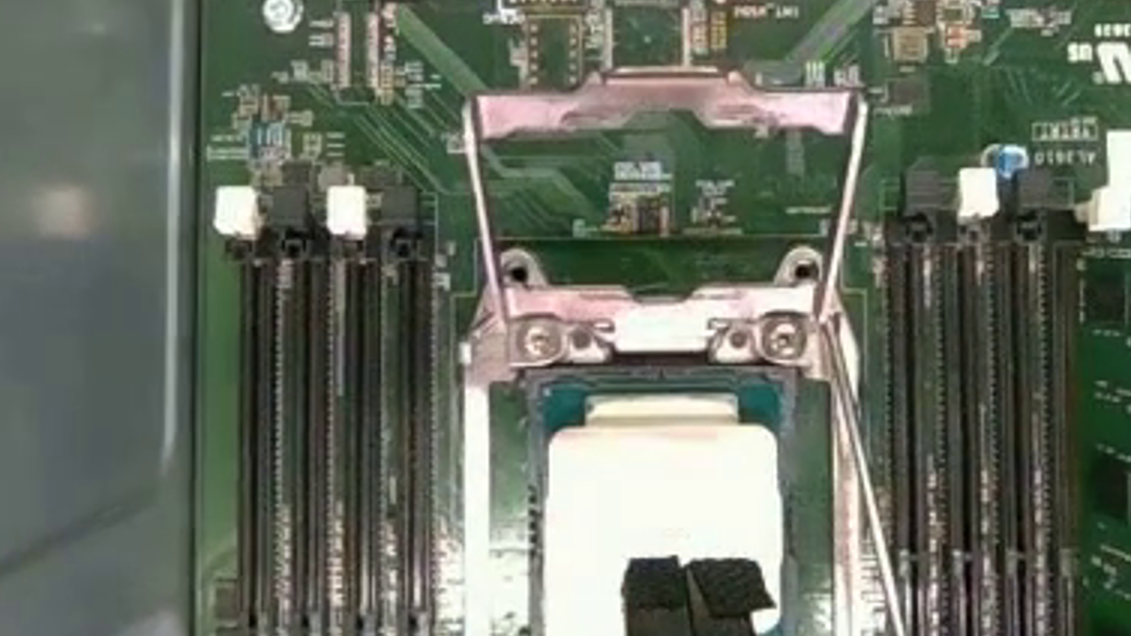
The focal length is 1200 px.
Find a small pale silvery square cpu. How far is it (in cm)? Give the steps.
Pixel: (652, 511)
Opposite edges: (541, 531), (784, 531)
Span in the image = 784 − 541 = 243 px
Actual span ≈ 4.5 cm
Distance = focal length × actual span ÷ span in the image = 1200 × 4.5 ÷ 243 = 22.2 cm
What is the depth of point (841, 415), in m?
0.226
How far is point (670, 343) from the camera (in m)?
0.225
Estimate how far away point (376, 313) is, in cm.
22.8
